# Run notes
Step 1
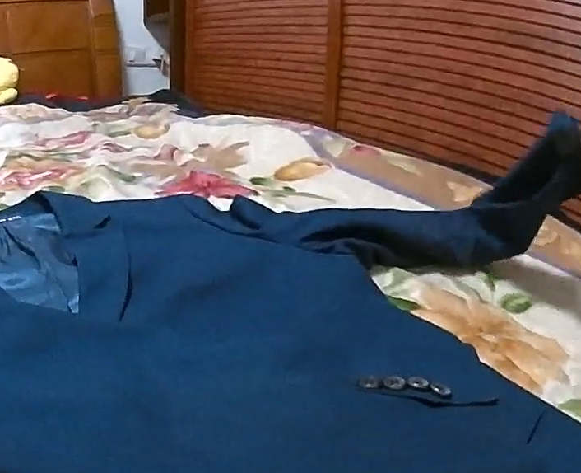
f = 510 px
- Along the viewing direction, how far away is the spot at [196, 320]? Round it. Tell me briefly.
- 32 centimeters, roughly.
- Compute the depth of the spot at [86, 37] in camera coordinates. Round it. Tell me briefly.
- About 158 centimeters from the camera.
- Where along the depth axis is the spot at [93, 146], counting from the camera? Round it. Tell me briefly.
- About 89 centimeters.
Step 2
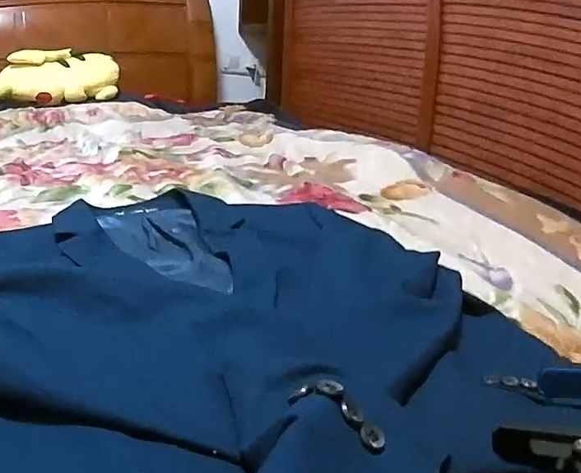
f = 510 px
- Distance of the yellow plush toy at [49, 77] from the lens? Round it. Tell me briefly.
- Around 132 centimeters.
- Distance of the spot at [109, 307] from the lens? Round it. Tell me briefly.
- 33 centimeters or so.
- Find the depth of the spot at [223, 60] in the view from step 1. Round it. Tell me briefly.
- Estimated at 140 centimeters.
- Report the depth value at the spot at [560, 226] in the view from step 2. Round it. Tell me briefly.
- The depth is 67 centimeters.
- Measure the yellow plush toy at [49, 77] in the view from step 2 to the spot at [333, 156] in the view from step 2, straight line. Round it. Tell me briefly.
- The distance is about 91 centimeters.
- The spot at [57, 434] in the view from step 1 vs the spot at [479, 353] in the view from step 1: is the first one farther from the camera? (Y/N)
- N
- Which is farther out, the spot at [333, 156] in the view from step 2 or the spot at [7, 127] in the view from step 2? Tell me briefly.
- The spot at [7, 127] in the view from step 2 is the farther one.
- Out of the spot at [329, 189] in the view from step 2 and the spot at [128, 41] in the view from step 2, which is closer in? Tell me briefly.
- The spot at [329, 189] in the view from step 2 is closest.
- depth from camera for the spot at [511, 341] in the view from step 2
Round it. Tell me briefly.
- Maybe 38 centimeters.
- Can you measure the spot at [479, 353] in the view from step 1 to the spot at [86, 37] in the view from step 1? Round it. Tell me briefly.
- I'd say 166 centimeters.
